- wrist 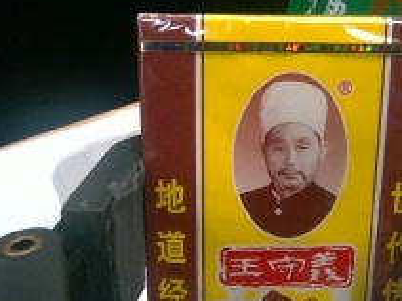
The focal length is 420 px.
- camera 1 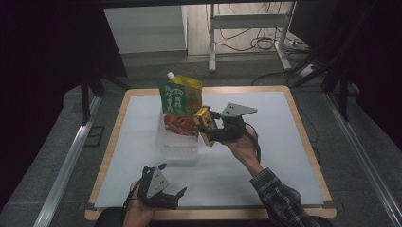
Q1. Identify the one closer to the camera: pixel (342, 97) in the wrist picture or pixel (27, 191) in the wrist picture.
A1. pixel (342, 97) in the wrist picture

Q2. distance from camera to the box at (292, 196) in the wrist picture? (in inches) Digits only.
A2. 3.3

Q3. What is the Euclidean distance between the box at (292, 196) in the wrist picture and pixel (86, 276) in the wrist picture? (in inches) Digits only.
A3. 1.6

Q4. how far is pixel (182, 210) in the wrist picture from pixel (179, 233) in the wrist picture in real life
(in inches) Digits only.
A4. 0.2

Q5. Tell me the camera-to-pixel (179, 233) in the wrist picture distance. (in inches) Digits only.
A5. 3.4

